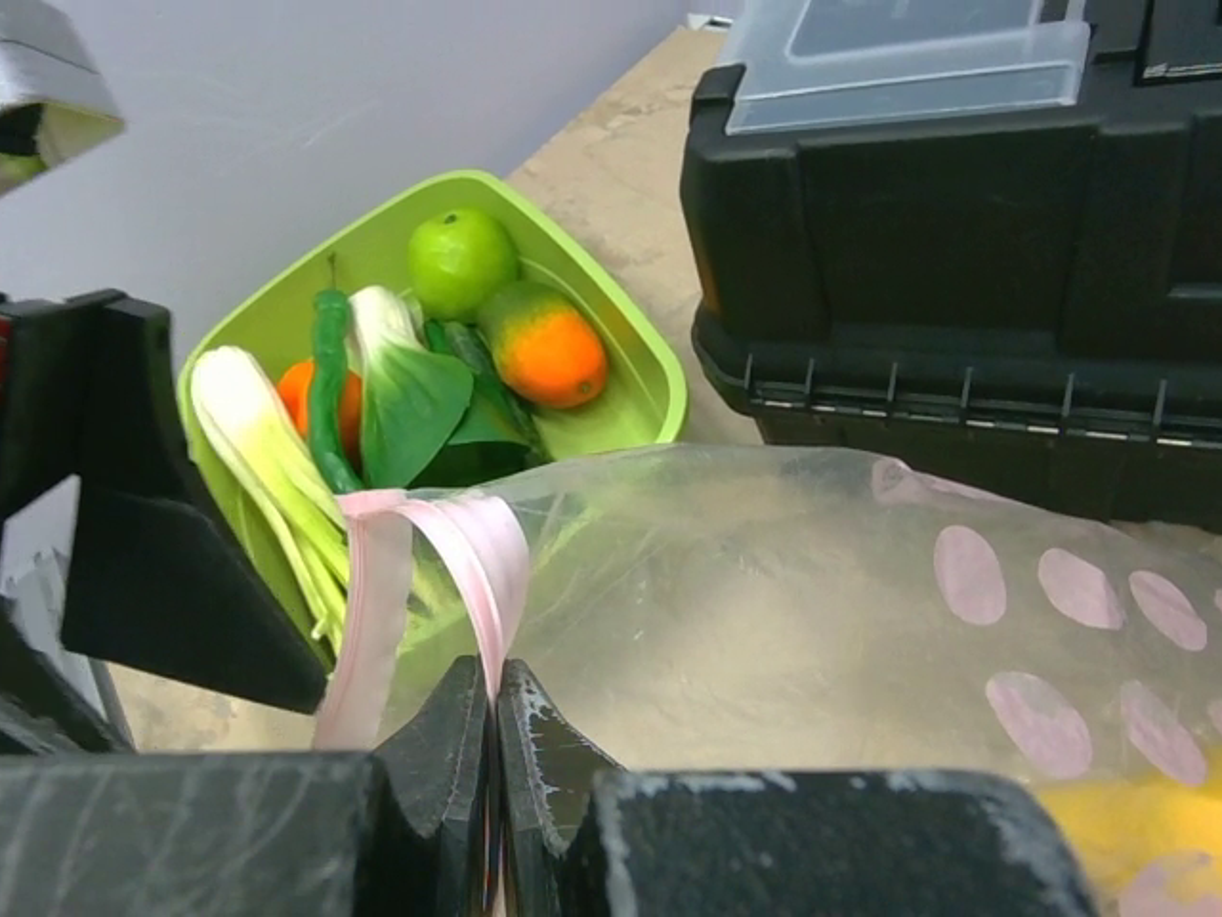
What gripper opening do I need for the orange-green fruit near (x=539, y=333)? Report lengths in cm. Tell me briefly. 6.1 cm or so.
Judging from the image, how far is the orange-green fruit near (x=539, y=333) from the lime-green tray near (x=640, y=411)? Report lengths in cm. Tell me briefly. roughly 7.7 cm
